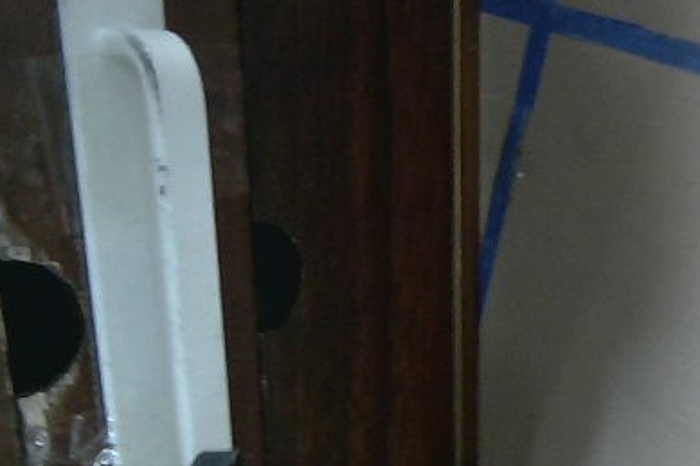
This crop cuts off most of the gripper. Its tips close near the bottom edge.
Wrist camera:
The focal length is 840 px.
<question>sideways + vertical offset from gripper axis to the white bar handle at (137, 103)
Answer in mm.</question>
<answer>93 mm to the left / 65 mm up</answer>
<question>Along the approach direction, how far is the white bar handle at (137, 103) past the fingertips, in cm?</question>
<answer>8.0 cm</answer>
